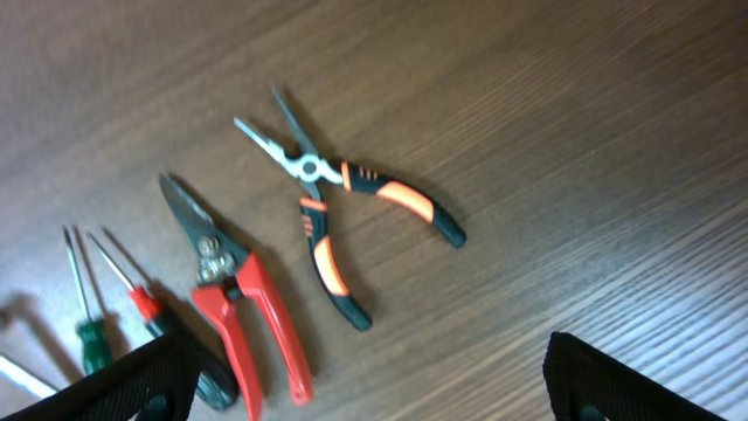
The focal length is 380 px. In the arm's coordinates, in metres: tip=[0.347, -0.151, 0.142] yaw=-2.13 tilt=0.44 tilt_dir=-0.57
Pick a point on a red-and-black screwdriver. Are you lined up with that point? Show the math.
Red-and-black screwdriver: at (216, 391)
Where the gripper would land: (370, 265)
Error right in the image ≈ -0.094 m
Error up in the image ≈ -0.078 m
Image right, in the arm's axes = (cos(yaw), sin(yaw)) = (cos(-2.13), sin(-2.13)) = (-0.531, -0.848)
Image up, in the arm's axes = (-sin(yaw), cos(yaw)) = (0.848, -0.531)
Move = error right × image right + error up × image up = -0.094 × (-0.531, -0.848) + (-0.078) × (0.848, -0.531) = (-0.016, 0.121) m
Target = tip + move = (0.347, -0.151) + (-0.016, 0.121) = (0.331, -0.030) m
Distance to move = √((-0.016)² + 0.121²) = 0.122 m
Lined up (within 0.02 m)? 0.122 ≥ 0.02, so no
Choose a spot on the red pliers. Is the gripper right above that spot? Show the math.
Red pliers: at (231, 275)
Where the gripper would land: (370, 265)
Error right in the image ≈ -0.089 m
Error up in the image ≈ -0.007 m
Image right, in the arm's axes = (cos(yaw), sin(yaw)) = (cos(-2.13), sin(-2.13)) = (-0.531, -0.848)
Image up, in the arm's axes = (-sin(yaw), cos(yaw)) = (0.848, -0.531)
Move = error right × image right + error up × image up = -0.089 × (-0.531, -0.848) + (-0.007) × (0.848, -0.531) = (0.041, 0.079) m
Target = tip + move = (0.347, -0.151) + (0.041, 0.079) = (0.388, -0.072) m
Distance to move = √(0.041² + 0.079²) = 0.089 m
Lined up (within 0.02 m)? 0.089 ≥ 0.02, so no
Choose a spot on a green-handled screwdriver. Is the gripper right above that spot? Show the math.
Green-handled screwdriver: at (97, 354)
Where the gripper would land: (370, 265)
Error right in the image ≈ -0.176 m
Error up in the image ≈ -0.060 m
Image right, in the arm's axes = (cos(yaw), sin(yaw)) = (cos(-2.13), sin(-2.13)) = (-0.531, -0.848)
Image up, in the arm's axes = (-sin(yaw), cos(yaw)) = (0.848, -0.531)
Move = error right × image right + error up × image up = -0.176 × (-0.531, -0.848) + (-0.060) × (0.848, -0.531) = (0.043, 0.181) m
Target = tip + move = (0.347, -0.151) + (0.043, 0.181) = (0.390, 0.030) m
Distance to move = √(0.043² + 0.181²) = 0.186 m
Lined up (within 0.02 m)? 0.186 ≥ 0.02, so no
